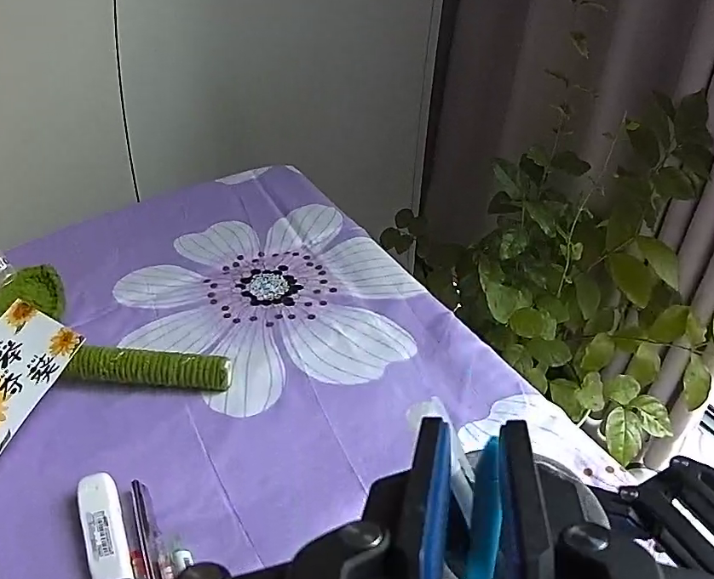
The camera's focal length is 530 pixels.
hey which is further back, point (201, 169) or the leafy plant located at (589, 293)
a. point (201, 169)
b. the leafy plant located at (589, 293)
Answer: a.
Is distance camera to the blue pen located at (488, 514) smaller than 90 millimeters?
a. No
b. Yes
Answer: a.
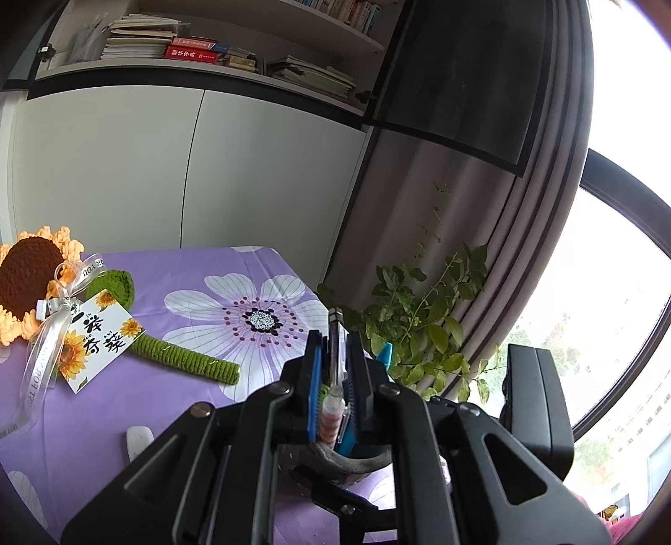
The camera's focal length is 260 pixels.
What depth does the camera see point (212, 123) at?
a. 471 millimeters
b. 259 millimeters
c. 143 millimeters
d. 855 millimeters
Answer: a.
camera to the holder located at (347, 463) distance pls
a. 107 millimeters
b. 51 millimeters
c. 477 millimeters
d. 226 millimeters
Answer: a.
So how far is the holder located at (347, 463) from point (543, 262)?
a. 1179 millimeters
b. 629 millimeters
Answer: b.
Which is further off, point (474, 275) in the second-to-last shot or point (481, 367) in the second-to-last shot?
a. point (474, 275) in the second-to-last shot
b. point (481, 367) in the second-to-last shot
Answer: a.
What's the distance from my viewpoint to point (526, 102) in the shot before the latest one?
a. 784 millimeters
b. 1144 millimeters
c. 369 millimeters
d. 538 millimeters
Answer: a.
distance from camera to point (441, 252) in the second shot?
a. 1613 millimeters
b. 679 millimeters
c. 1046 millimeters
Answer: b.
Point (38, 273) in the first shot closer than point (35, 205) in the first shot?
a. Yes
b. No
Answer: a.
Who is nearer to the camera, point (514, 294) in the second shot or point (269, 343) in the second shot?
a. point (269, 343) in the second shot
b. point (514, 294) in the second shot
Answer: a.
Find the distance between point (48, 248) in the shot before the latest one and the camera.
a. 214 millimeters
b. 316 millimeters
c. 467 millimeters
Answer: c.
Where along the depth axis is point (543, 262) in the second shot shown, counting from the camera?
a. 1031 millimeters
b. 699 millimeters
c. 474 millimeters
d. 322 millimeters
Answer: c.
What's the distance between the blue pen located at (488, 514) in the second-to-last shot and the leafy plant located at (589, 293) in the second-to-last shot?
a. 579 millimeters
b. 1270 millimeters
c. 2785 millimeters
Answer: a.
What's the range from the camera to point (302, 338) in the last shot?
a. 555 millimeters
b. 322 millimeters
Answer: b.
